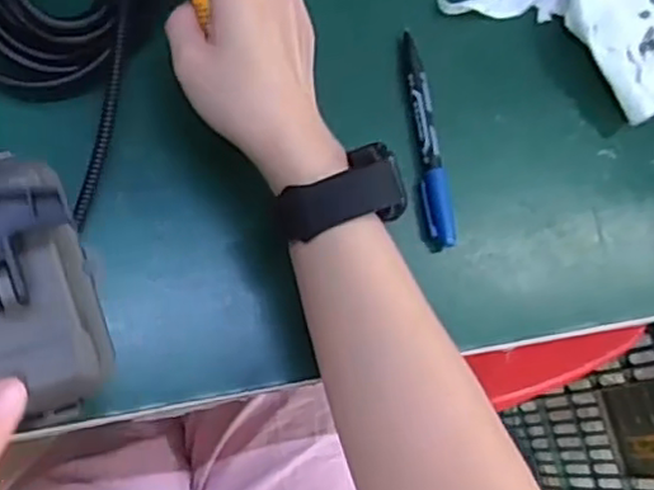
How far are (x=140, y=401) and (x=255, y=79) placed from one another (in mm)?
175

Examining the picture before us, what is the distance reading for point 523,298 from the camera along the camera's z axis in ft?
1.53

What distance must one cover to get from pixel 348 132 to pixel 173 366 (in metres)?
0.19

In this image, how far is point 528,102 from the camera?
0.50m

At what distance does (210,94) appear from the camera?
0.38 meters

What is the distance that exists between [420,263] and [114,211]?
18.3cm

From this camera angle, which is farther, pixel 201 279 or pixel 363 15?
pixel 363 15

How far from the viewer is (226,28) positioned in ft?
1.22

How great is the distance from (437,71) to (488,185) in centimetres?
7.6

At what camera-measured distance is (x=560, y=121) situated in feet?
1.67

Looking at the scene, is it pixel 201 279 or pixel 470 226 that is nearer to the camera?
pixel 201 279

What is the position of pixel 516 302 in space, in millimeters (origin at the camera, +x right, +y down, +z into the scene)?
(104, 36, 464)

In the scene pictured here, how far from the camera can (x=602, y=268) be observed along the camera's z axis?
48.6 centimetres

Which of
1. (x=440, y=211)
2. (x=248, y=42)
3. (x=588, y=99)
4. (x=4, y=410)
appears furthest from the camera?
(x=588, y=99)

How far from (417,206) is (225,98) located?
143mm

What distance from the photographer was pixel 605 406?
3.188 feet

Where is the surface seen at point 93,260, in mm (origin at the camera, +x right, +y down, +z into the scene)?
(-128, 8, 386)

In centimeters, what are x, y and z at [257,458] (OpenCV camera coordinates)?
(-5.3, 16.2, 54.2)

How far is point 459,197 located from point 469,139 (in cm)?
3.7

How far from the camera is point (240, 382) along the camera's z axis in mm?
398

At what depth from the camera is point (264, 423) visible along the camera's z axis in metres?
0.55

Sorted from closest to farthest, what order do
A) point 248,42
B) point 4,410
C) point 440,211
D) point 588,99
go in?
point 4,410
point 248,42
point 440,211
point 588,99

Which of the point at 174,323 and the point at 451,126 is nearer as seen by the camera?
the point at 174,323
